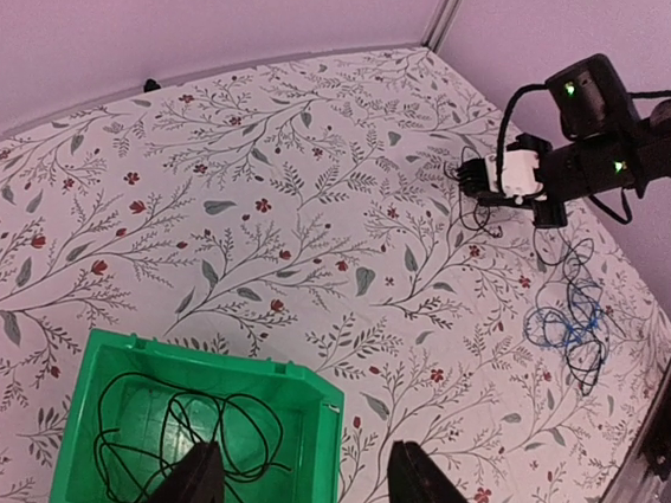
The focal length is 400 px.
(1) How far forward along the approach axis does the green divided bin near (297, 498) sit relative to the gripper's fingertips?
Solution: 9.3 centimeters forward.
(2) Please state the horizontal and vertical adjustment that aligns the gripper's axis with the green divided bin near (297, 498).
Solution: 0.6 centimeters left; 18.1 centimeters down.
